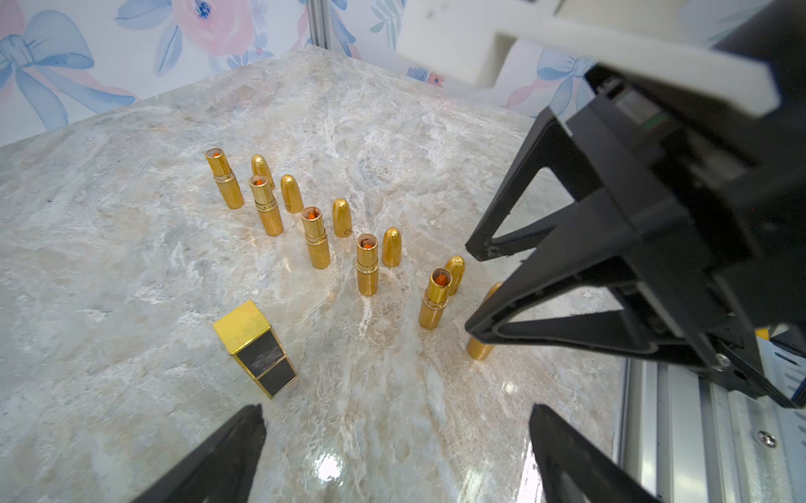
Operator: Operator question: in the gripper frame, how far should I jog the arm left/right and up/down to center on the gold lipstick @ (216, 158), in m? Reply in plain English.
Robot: The in-plane displacement from the gripper axis to the gold lipstick @ (216, 158) amounts to 0.177 m to the left and 0.043 m up.
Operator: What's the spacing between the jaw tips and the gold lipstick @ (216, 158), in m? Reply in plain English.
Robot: The gold lipstick @ (216, 158) is located 0.290 m from the end effector's fingertips.
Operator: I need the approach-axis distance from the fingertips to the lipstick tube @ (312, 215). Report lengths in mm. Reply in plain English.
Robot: The fingertips would draw level with the lipstick tube @ (312, 215) after a forward move of 165 mm.
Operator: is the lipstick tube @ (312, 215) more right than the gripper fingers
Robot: no
